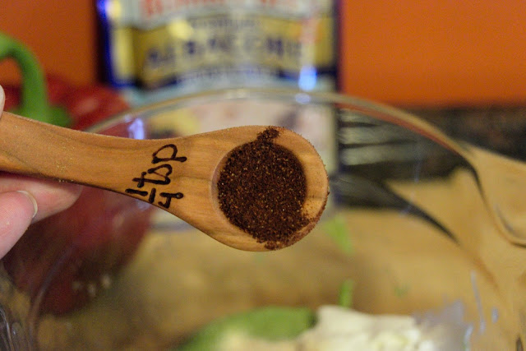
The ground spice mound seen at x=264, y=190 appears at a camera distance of 157 mm.
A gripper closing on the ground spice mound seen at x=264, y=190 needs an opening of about 16 mm.
